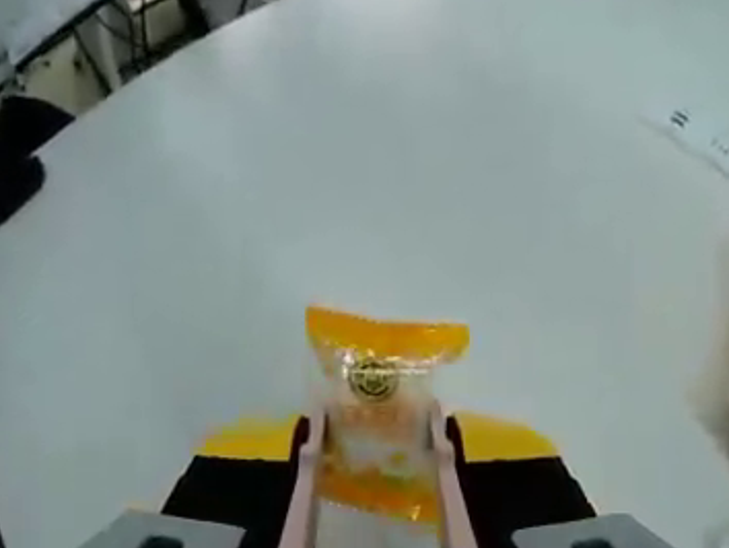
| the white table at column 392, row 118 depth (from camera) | 31.6 centimetres |
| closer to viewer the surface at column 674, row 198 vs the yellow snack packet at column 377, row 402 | the yellow snack packet at column 377, row 402 |
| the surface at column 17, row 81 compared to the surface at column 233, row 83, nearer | the surface at column 233, row 83 |
